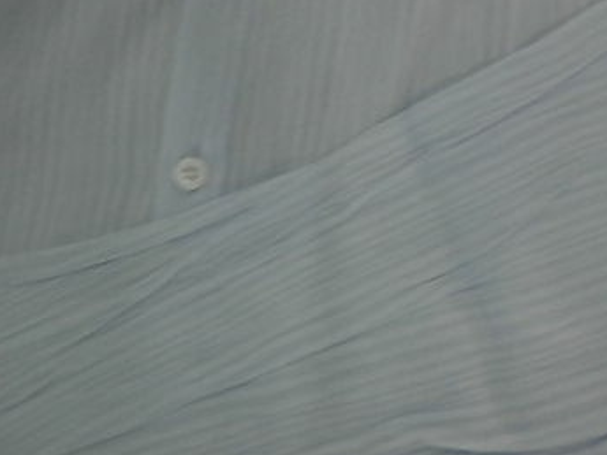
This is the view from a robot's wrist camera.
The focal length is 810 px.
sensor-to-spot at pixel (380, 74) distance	0.313 m
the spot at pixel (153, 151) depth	0.307 m
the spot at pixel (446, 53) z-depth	0.314 m
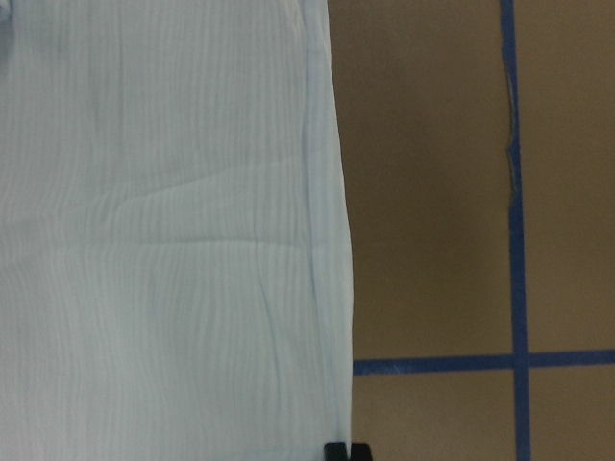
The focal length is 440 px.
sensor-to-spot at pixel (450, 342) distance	0.315 m
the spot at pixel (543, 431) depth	0.315 m
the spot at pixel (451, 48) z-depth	0.324 m
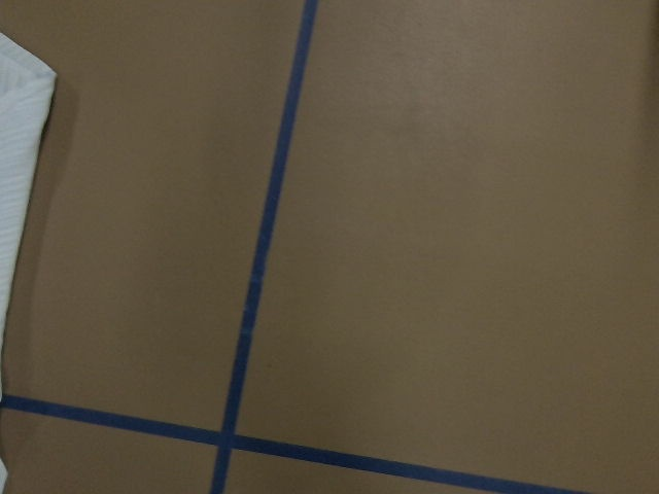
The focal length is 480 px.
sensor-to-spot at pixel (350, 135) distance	0.352 m
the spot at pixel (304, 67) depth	0.356 m
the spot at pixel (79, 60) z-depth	0.359 m
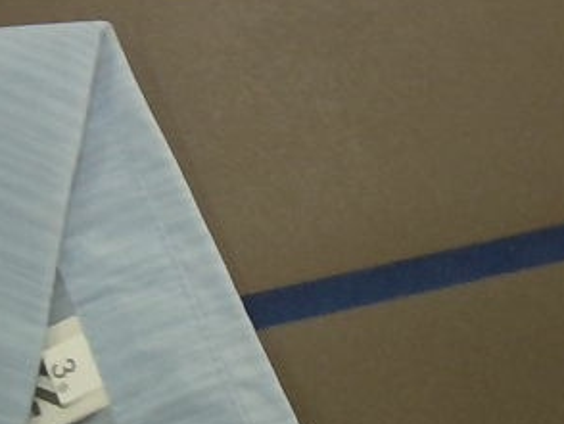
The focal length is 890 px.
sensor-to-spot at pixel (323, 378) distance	0.225 m
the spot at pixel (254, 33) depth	0.260 m
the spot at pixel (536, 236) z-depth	0.244 m
